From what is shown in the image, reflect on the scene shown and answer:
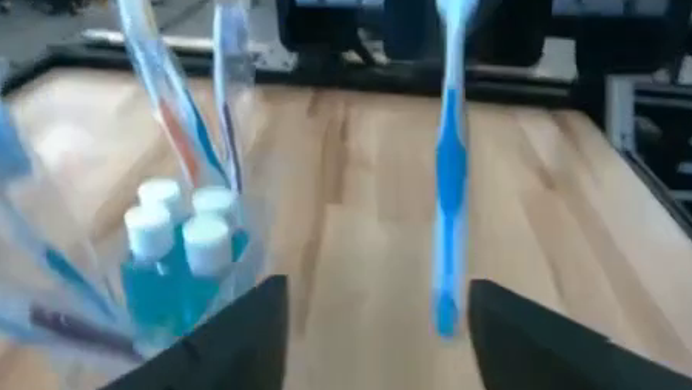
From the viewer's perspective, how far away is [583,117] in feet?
2.23

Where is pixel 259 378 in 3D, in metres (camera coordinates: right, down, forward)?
(-0.014, 0.030, 0.080)

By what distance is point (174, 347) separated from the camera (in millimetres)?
72

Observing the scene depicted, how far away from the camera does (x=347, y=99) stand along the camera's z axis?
0.70m

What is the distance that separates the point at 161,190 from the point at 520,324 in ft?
0.74

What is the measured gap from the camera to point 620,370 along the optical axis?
0.07 m

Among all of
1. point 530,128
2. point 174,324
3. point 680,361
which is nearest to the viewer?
point 174,324

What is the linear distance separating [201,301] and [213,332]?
0.653 feet

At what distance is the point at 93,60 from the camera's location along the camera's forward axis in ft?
2.33

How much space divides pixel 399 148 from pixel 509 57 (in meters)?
0.36

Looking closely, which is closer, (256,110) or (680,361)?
(680,361)

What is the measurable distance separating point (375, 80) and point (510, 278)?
39.1cm

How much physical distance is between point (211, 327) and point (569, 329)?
5.8 cm

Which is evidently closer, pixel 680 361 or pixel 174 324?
pixel 174 324

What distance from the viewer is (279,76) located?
0.69m

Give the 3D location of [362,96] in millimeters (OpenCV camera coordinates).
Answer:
(23, -139, 712)

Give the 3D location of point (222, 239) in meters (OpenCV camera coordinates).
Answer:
(-0.065, 0.023, 0.259)

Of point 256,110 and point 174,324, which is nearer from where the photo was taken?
point 174,324

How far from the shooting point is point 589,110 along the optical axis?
672 mm

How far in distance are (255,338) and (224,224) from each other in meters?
0.20

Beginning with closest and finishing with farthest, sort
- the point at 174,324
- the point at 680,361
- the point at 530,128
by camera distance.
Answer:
the point at 174,324 → the point at 680,361 → the point at 530,128

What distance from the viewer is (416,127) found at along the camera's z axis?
0.66 m

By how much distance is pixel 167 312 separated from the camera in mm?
261
